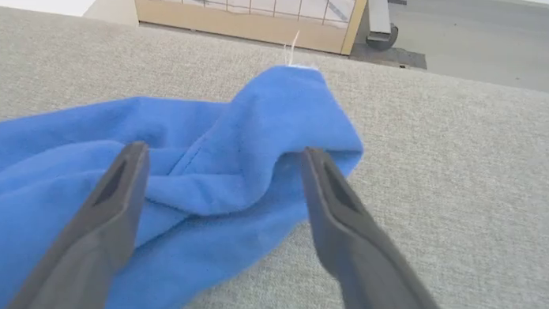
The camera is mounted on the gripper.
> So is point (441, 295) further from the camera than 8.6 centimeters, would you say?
yes
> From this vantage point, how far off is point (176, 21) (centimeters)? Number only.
77.0
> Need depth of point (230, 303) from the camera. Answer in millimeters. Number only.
147
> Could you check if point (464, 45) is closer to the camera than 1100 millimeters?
yes
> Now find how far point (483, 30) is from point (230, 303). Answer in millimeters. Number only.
839
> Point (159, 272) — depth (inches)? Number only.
5.0
